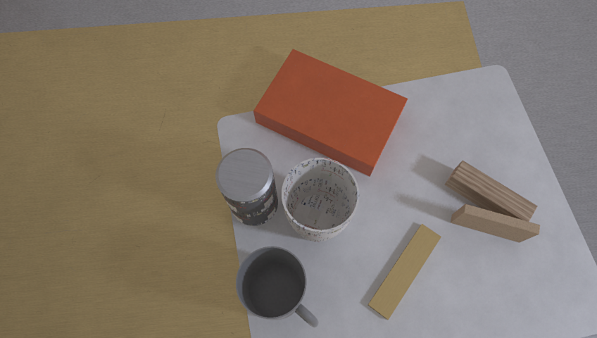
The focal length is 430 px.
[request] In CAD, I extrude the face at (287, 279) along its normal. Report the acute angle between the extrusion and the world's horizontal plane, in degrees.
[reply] 90
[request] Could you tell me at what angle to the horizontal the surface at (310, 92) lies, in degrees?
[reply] 0
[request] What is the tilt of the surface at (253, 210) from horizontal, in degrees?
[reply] 90
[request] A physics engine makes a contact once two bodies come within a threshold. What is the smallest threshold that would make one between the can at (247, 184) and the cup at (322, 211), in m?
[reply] 0.012
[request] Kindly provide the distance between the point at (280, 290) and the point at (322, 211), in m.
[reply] 0.119
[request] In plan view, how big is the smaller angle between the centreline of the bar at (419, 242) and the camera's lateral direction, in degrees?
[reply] 53
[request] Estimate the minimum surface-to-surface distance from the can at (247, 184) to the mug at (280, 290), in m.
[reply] 0.051
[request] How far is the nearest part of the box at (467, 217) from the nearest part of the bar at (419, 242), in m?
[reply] 0.026
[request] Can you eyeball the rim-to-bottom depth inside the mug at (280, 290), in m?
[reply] 0.096
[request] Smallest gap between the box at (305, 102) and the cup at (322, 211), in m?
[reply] 0.048
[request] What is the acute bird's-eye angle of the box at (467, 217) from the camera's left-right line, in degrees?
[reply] 17
